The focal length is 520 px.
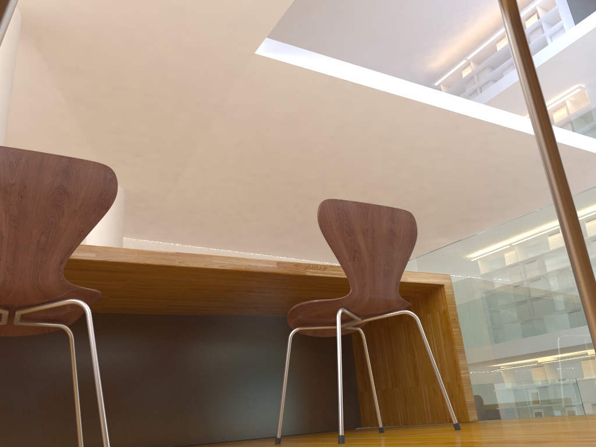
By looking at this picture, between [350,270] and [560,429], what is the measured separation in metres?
0.67

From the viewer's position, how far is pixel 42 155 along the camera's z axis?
1186 millimetres

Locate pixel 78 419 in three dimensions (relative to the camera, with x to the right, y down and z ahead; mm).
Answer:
(-573, 511, 1346)

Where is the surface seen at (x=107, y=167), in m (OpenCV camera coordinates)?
(-0.47, -0.14, 1.27)

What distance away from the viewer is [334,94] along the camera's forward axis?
16.9 feet

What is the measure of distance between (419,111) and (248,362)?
3.83 metres

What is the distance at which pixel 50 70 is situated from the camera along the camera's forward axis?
4483mm

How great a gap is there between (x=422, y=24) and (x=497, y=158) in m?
4.77

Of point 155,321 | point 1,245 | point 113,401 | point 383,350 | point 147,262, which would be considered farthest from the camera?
point 383,350

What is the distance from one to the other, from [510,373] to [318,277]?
87 centimetres

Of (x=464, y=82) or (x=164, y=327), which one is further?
(x=464, y=82)

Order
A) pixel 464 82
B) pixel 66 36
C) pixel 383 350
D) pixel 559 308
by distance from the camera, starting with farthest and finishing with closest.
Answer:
pixel 464 82, pixel 66 36, pixel 383 350, pixel 559 308

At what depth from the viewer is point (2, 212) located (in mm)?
1120

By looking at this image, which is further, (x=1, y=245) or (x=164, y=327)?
(x=164, y=327)

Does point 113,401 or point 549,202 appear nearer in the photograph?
point 113,401

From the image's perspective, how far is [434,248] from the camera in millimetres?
9303

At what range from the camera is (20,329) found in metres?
1.35

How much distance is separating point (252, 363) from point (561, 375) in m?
1.31

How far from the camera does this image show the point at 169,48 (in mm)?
4413

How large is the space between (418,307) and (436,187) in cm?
498

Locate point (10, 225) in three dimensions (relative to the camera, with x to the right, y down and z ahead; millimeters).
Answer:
(-626, 4, 1123)

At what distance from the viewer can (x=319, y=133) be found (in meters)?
5.81

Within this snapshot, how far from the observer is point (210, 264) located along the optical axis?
173 cm
